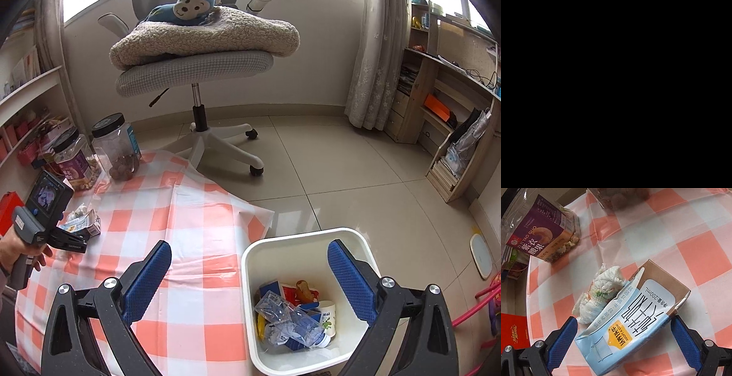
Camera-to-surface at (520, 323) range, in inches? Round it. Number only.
24
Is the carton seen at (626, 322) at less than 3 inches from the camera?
nope
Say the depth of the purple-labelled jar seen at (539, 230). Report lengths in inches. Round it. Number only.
6
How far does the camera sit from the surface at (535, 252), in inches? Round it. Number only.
7
